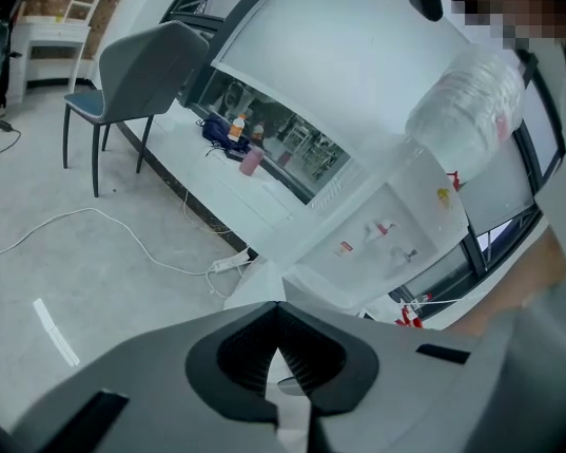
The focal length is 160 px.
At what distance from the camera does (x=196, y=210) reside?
894mm

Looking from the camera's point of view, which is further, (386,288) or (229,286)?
(229,286)

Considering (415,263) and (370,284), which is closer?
(415,263)

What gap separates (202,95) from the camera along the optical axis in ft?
3.12

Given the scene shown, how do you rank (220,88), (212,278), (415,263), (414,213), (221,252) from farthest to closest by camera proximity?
(220,88) → (221,252) → (212,278) → (415,263) → (414,213)

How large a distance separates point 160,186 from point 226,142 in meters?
0.52

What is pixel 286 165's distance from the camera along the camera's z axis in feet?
3.58

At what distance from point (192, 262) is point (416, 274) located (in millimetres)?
879

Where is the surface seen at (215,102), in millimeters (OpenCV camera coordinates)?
(-532, -979, 1006)

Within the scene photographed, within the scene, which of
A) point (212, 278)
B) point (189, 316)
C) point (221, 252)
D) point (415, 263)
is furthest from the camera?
point (221, 252)

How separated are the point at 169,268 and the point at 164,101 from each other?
78.8cm

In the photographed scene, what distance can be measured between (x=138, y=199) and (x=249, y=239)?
0.68 metres

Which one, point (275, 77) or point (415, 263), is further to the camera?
point (275, 77)

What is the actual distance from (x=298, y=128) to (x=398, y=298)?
4.622 feet

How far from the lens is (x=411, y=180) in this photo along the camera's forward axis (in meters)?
0.25

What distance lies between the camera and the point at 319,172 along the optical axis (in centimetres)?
103.3

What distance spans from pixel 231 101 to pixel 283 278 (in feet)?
4.20

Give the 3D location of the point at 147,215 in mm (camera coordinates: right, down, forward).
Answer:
(-714, -51, 681)

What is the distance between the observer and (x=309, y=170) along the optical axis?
1.05 metres

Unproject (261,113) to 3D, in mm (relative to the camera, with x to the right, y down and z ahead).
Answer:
(-147, -800, 976)

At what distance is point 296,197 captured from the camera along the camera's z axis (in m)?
0.97

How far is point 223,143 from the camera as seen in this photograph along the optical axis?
799 millimetres

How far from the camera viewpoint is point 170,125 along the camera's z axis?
2.338ft
